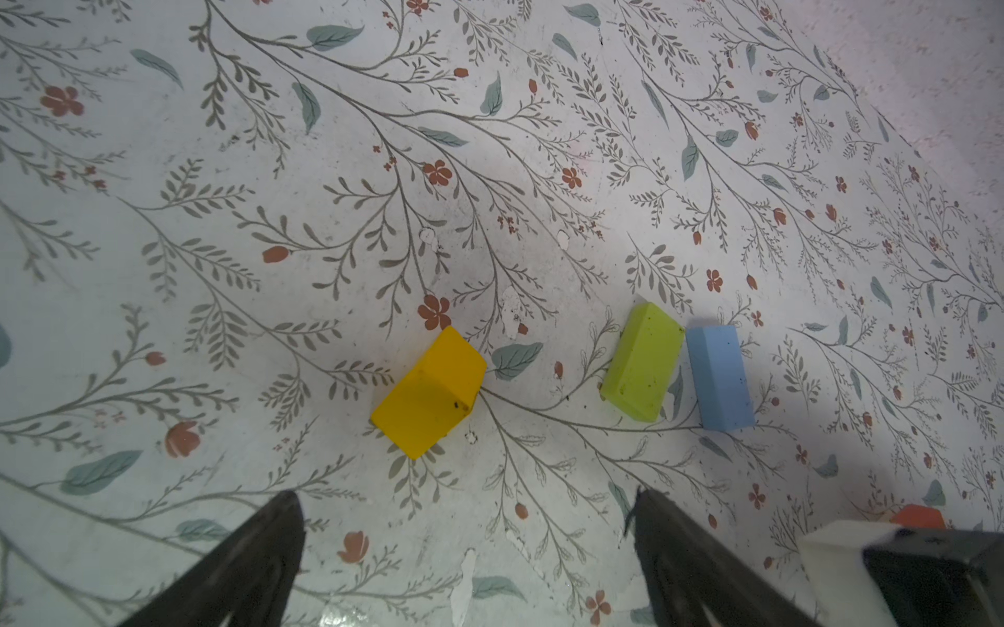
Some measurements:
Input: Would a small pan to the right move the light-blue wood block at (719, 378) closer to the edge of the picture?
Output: no
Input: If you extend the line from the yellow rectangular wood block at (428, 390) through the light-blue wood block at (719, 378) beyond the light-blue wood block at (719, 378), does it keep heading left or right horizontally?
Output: right
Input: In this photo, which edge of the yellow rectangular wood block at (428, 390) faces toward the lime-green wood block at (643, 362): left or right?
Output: right
